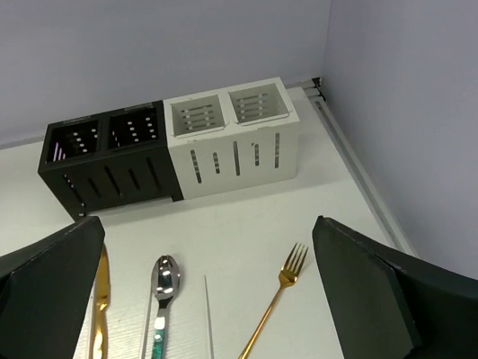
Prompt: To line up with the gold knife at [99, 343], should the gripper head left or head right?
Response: left

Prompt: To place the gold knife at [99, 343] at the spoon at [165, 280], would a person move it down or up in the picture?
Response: up

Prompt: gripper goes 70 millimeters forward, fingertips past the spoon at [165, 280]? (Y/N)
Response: N

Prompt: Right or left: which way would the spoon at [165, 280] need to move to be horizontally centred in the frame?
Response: right

